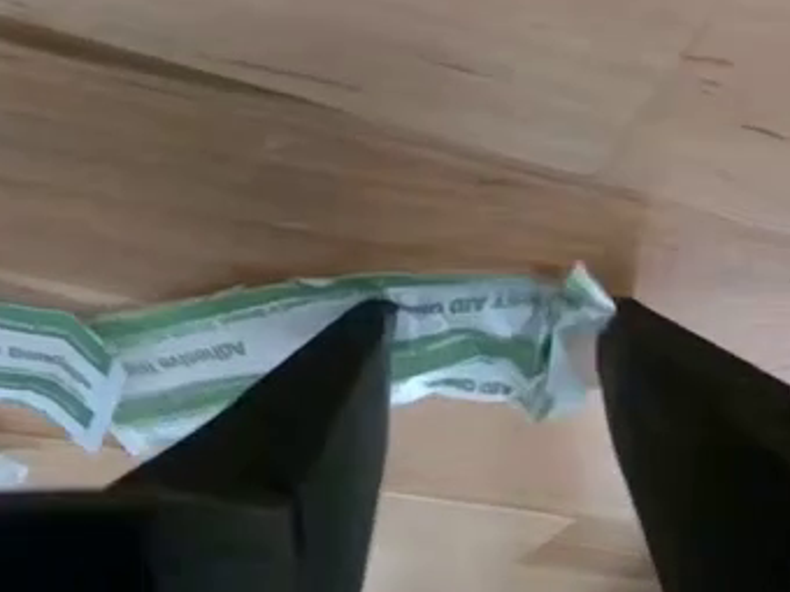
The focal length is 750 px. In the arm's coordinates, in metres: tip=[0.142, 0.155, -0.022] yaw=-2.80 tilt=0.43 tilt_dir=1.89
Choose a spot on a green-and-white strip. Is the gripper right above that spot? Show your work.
Green-and-white strip: at (451, 312)
Where the gripper would land: (507, 322)
Offset right in the image ≈ -0.008 m
Offset up in the image ≈ 0.007 m
Image right, in the arm's axes = (cos(yaw), sin(yaw)) = (cos(-2.80), sin(-2.80)) = (-0.942, -0.335)
Image up, in the arm's axes = (-sin(yaw), cos(yaw)) = (0.335, -0.942)
Move = offset right × image right + offset up × image up = -0.008 × (-0.942, -0.335) + 0.007 × (0.335, -0.942) = (0.010, -0.004) m
New position = tip + move = (0.142, 0.155) + (0.010, -0.004) = (0.152, 0.151) m
Length of the move = √(0.010² + (-0.004)²) = 0.011 m
Lined up (within 0.02 m)? 0.011 < 0.02, so yes
